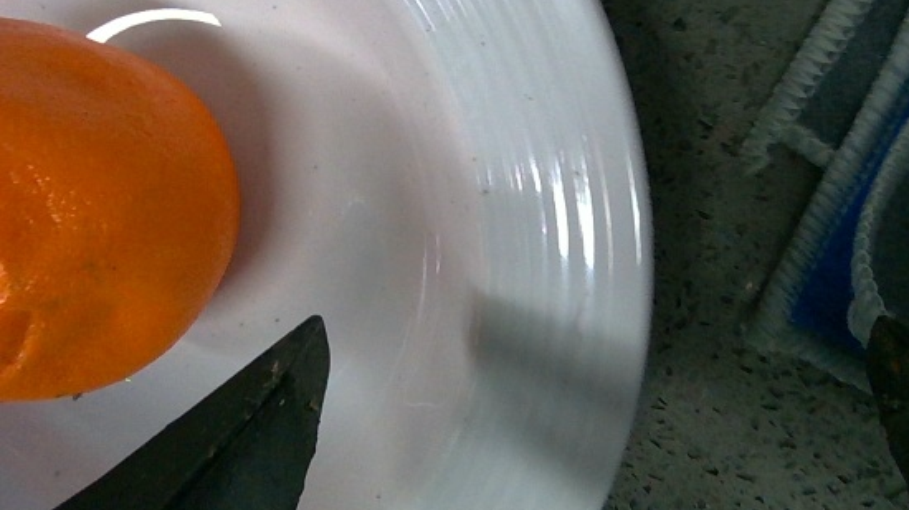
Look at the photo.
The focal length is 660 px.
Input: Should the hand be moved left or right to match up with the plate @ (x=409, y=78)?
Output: left
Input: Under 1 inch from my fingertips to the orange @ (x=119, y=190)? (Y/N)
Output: N
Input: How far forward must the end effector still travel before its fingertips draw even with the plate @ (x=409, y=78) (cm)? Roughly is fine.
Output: 4
